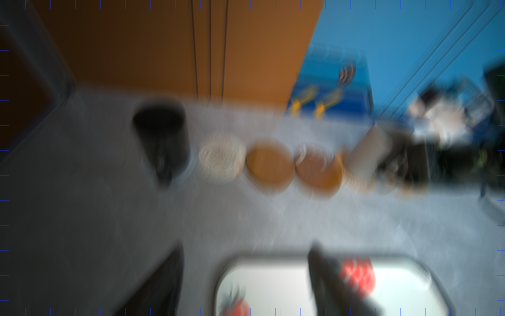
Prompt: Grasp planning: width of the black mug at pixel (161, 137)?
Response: ~7.6 centimeters

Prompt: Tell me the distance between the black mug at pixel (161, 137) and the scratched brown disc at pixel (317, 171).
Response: ~31.7 centimeters

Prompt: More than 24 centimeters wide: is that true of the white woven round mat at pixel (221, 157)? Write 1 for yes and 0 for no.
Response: 0

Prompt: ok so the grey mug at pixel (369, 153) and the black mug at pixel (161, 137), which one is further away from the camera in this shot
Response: the grey mug

